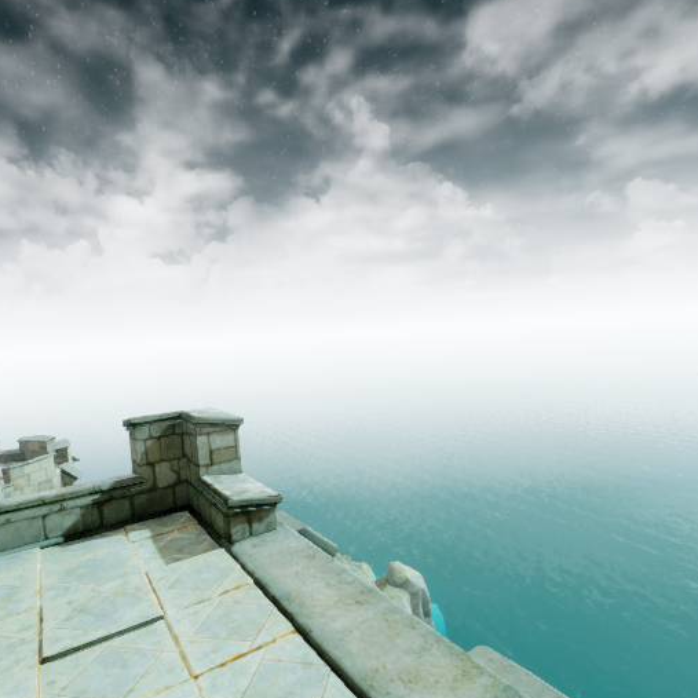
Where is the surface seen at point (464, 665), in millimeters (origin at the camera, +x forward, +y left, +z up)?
(2901, -779, -2173)

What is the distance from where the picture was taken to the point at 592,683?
118ft

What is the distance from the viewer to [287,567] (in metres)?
4.21

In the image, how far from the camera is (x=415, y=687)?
2715 millimetres

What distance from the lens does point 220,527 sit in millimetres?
4929

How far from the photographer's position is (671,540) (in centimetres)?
6602

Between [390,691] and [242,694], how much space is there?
0.98 m

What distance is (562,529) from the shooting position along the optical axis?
72.4 metres

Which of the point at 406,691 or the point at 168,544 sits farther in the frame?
the point at 168,544

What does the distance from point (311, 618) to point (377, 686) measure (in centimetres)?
85

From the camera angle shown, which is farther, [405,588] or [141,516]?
[405,588]

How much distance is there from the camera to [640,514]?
72.1 metres

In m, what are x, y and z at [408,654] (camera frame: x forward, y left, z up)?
(3.01, -0.41, -2.19)

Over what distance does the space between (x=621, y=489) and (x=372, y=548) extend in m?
49.5

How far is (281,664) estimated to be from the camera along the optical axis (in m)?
3.02

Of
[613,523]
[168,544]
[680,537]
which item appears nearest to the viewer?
[168,544]

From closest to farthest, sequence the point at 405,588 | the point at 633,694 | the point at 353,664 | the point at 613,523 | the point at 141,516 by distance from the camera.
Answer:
the point at 353,664 → the point at 141,516 → the point at 405,588 → the point at 633,694 → the point at 613,523

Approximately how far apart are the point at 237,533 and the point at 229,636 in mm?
1542

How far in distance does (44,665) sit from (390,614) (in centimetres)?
267

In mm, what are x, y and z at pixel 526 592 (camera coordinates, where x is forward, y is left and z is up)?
(45692, -18463, -25886)

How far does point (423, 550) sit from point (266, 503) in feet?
197

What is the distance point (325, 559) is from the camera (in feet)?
14.3

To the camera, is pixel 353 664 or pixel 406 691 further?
pixel 353 664
